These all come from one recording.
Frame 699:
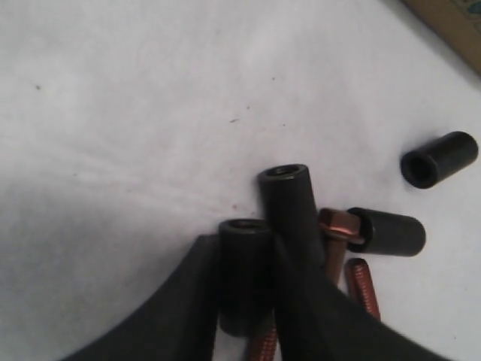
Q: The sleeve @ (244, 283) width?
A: approx. 1.4 centimetres
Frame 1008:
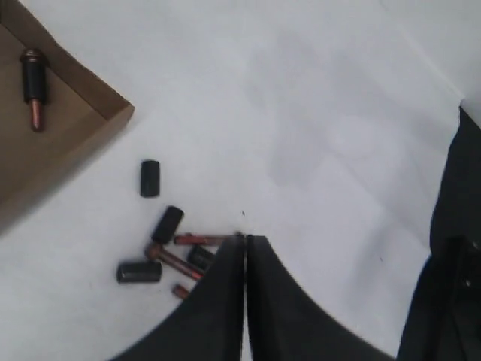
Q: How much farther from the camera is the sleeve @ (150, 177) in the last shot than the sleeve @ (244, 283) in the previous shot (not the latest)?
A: 23.2 centimetres
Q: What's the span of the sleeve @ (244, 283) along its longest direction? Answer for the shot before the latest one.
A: approx. 3.4 centimetres
